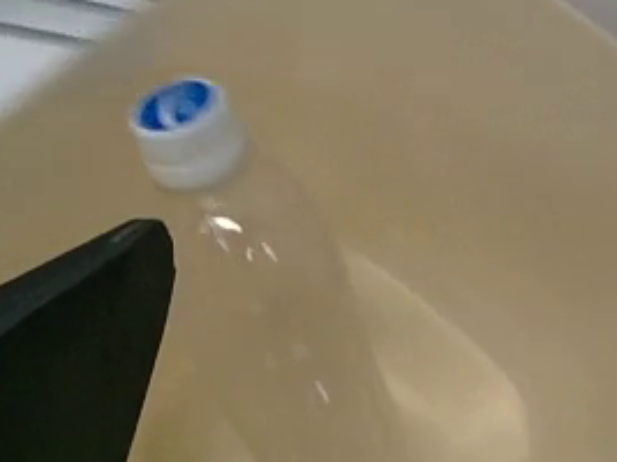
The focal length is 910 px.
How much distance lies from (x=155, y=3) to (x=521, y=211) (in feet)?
0.533

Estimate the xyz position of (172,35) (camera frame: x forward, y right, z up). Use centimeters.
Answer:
(28.9, -4.2, 6.1)

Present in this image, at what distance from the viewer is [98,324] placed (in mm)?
129

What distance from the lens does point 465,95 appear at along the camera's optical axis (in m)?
0.328

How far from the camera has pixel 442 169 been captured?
366 millimetres

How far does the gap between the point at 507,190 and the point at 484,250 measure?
48mm

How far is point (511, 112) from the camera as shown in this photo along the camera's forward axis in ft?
1.053

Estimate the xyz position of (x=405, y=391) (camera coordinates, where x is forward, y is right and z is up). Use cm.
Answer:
(45.5, 4.9, -7.9)

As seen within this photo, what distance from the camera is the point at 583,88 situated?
0.291 meters

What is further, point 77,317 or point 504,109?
point 504,109

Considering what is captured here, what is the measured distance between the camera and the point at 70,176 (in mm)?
282

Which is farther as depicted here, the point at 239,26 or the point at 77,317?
the point at 239,26

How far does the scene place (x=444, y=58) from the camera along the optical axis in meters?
0.320

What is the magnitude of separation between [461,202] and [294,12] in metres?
0.115

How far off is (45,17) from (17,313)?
51.1 cm

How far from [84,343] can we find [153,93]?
0.591 ft

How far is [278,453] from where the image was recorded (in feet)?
1.423

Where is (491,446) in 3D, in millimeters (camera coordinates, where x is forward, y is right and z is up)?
(444, 89, -105)

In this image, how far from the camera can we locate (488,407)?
0.449 metres

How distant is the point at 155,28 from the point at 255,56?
0.142 ft
